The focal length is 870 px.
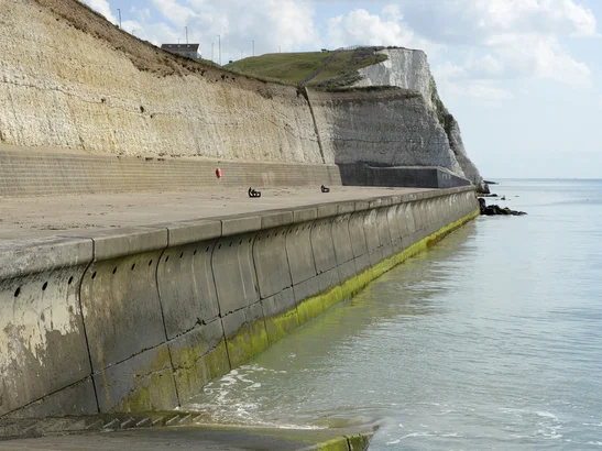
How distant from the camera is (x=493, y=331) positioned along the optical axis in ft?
42.0

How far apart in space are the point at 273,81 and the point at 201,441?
213ft

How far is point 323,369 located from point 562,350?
3.52 m

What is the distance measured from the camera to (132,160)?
121ft

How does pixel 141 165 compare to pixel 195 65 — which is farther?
pixel 195 65

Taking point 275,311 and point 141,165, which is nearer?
point 275,311

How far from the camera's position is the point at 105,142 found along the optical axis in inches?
1486

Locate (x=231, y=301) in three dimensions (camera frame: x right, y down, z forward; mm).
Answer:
(-762, 841, 9589)

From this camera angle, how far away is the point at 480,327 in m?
13.2

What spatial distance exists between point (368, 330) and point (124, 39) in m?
35.0

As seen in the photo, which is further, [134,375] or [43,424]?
[134,375]

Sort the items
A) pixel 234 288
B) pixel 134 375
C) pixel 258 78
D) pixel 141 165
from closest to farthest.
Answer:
1. pixel 134 375
2. pixel 234 288
3. pixel 141 165
4. pixel 258 78

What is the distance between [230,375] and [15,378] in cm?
388

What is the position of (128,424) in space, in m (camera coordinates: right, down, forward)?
(-1.11, 1.28, 5.62)

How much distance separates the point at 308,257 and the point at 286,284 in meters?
1.52

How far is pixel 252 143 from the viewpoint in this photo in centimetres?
5949

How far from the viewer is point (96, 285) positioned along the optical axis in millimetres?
6635

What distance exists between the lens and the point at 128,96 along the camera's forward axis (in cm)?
4174

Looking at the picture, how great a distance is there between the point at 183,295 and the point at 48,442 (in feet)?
12.3

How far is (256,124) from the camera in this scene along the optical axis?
61265mm

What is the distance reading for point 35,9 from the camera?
34.3 m

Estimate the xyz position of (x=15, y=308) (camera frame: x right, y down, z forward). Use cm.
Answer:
(-181, 53, 556)

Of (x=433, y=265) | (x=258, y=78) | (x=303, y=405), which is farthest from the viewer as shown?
(x=258, y=78)
